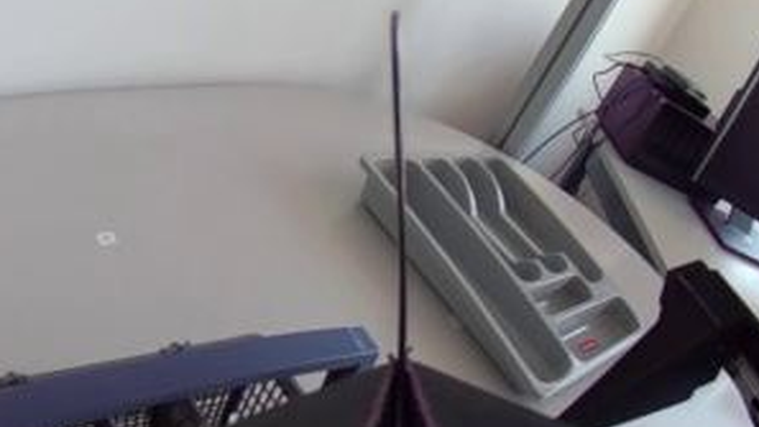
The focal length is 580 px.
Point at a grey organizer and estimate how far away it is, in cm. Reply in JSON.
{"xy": [527, 290], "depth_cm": 65.9}
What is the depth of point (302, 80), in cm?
96.0
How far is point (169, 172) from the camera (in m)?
0.618
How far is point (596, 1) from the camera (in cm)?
91.8
